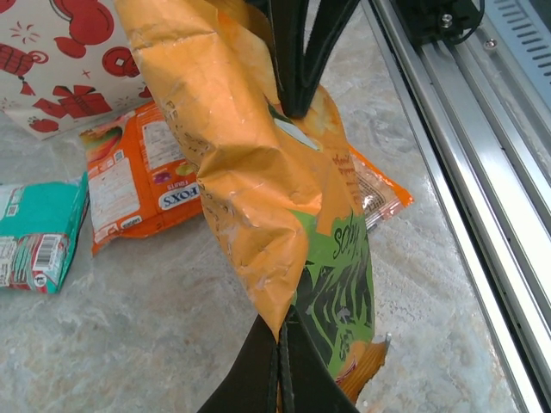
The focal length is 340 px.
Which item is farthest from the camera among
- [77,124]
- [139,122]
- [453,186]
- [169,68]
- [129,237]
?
[77,124]

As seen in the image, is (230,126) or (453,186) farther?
(453,186)

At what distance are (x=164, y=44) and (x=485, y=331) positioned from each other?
10.30 inches

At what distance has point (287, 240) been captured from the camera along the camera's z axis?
0.263 feet

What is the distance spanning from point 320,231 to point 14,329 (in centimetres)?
36.4

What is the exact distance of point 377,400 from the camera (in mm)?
230

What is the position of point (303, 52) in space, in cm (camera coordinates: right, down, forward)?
(1.1, -6.1, 13.2)

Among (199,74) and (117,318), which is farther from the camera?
(117,318)

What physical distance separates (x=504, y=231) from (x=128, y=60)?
1.260ft

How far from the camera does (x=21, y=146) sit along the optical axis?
441 mm

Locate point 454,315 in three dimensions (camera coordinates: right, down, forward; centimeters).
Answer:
(12.9, 7.7, 24.1)

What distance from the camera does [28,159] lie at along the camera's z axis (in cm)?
42.7

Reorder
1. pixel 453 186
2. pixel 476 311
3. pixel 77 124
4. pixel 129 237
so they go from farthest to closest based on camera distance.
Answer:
pixel 77 124, pixel 129 237, pixel 453 186, pixel 476 311

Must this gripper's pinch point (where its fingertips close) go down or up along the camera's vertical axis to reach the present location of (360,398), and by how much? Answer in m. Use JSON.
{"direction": "down", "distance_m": 0.100}

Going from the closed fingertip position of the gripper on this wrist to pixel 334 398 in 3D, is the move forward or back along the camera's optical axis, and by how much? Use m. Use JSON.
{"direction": "back", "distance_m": 0.043}

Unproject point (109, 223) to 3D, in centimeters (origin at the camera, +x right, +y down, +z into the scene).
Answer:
(-15.9, 1.5, 32.4)

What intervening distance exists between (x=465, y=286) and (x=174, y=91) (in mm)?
249

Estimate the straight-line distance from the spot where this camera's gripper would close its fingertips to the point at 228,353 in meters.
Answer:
0.195

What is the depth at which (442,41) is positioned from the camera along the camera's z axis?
0.347 m

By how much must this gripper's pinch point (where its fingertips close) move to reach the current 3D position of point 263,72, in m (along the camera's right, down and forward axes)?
(-0.005, -0.082, 0.027)

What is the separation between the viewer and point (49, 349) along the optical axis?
30.7 cm

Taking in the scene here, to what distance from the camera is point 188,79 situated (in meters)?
0.083

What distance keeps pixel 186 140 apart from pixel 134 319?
26.2 cm

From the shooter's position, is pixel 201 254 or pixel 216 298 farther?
pixel 201 254

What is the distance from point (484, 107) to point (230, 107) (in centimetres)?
30.9

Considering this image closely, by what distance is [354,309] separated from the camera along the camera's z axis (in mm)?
148

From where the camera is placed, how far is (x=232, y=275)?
0.295 m
